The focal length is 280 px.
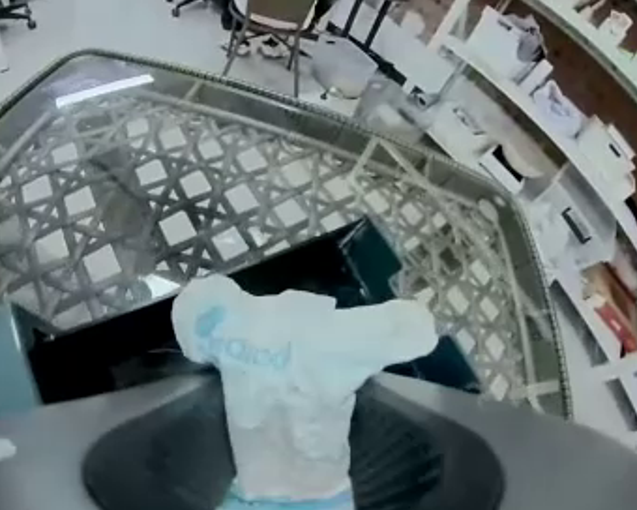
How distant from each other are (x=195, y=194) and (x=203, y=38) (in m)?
1.860

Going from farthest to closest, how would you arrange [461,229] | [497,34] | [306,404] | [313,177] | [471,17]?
[471,17] > [497,34] > [461,229] > [313,177] > [306,404]

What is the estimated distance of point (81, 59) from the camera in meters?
0.222

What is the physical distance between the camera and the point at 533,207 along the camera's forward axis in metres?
1.158

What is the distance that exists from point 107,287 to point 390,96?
5.339 ft

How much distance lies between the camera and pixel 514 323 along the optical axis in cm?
27.1

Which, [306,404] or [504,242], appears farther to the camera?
[504,242]

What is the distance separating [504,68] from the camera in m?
0.951

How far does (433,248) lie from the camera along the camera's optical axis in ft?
0.920

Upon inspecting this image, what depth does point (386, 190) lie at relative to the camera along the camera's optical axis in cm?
29.6

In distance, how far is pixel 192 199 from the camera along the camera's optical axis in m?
0.212

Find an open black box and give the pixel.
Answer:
[113,336]

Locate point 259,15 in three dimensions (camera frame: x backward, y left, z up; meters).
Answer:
(-0.909, 0.229, 0.980)

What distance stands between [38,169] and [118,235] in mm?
107

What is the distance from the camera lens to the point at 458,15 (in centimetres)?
95.6

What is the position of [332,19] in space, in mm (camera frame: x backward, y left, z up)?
(-1913, -153, 1965)

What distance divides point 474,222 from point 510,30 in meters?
1.142

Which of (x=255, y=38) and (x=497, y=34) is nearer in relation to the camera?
(x=497, y=34)

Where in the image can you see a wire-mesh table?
(162, 195)
